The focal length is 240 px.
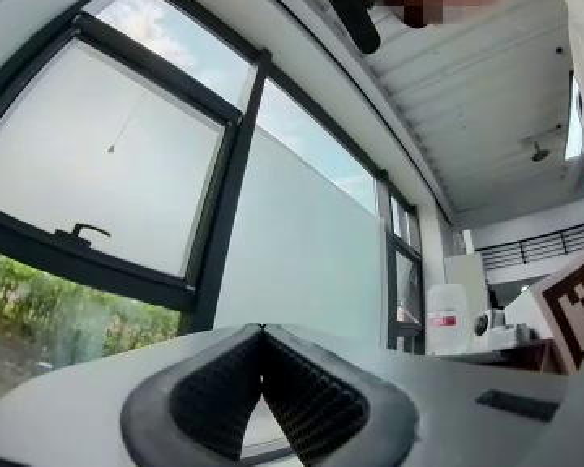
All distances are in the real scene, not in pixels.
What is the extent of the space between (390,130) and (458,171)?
1.482 meters

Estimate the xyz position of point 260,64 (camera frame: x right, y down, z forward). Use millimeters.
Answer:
(-171, -1035, 1275)

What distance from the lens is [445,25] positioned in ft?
4.221

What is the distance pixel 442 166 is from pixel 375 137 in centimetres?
135.8

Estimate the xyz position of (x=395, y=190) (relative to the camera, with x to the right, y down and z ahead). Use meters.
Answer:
(1.234, -0.492, 2.819)

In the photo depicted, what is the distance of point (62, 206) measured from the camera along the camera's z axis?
542mm

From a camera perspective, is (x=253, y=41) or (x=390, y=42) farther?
(x=390, y=42)

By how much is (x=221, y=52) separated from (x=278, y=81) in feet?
1.473

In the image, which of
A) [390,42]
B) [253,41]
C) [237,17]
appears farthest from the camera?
[390,42]

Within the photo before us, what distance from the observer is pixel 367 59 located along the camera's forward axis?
165.0cm

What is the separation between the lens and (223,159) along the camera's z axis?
990mm

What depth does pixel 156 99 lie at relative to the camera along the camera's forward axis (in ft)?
2.714

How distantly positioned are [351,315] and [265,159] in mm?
1147

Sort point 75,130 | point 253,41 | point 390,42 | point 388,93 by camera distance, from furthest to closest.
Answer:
point 388,93 → point 390,42 → point 253,41 → point 75,130

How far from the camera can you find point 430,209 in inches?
118.30

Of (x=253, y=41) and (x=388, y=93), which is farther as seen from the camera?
(x=388, y=93)

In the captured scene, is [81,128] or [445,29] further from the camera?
[445,29]

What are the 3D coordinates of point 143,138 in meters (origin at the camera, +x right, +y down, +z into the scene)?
(-0.555, -0.353, 0.771)

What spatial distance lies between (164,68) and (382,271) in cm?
213.0

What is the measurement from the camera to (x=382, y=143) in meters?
2.131

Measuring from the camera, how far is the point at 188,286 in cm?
77.8

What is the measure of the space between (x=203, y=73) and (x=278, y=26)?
60.0cm

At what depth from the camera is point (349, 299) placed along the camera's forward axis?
5.355ft
